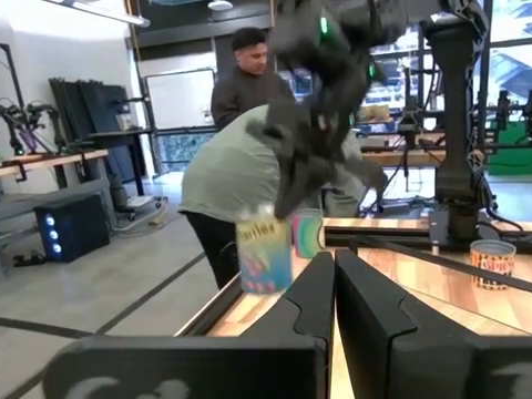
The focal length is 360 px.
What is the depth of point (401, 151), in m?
2.123
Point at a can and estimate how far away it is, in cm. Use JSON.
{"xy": [492, 253], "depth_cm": 54.1}
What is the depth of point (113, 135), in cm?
365.2
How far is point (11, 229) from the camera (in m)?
3.001
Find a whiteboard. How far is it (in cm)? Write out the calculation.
Position in the image: (180, 89)
Endpoints: (180, 72), (184, 126)
Size in the image = √((184 - 180)² + (126 - 72)²) = 54 px
Real size ≈ 73.3 cm
Distance = focal length · real size / size in the image = 360 · 73.3 / 54 = 488.7 cm
